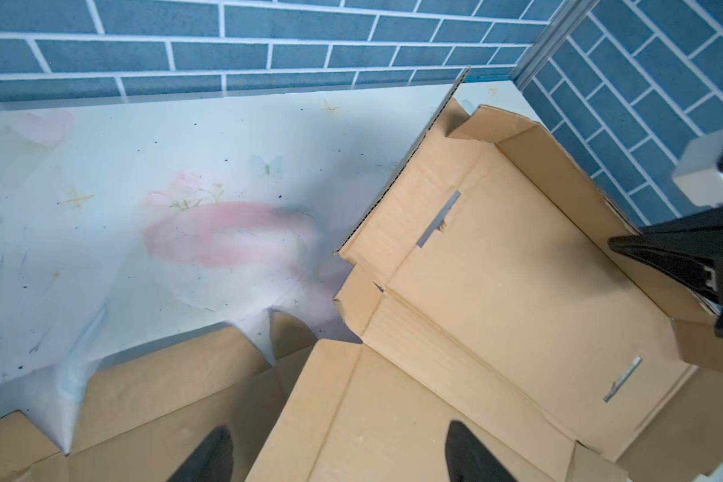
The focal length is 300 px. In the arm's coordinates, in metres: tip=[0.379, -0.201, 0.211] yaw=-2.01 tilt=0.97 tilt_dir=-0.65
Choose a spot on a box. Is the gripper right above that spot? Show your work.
Box: pixel (522, 334)
Going straight down, the gripper lands at: (278, 433)
Error right in the image ≈ 0.240 m
Error up in the image ≈ 0.079 m
Image right, in the arm's axes = (cos(yaw), sin(yaw)) = (cos(-2.01), sin(-2.01)) = (-0.425, -0.905)
Image up, in the arm's axes = (-sin(yaw), cos(yaw)) = (0.905, -0.425)
Move = error right × image right + error up × image up = 0.240 × (-0.425, -0.905) + 0.079 × (0.905, -0.425) = (-0.031, -0.251) m
New position = tip + move = (0.379, -0.201) + (-0.031, -0.251) = (0.348, -0.452) m
Length of the move = √((-0.031)² + (-0.251)²) = 0.253 m
Lined up (within 0.02 m)? 0.253 ≥ 0.02, so no
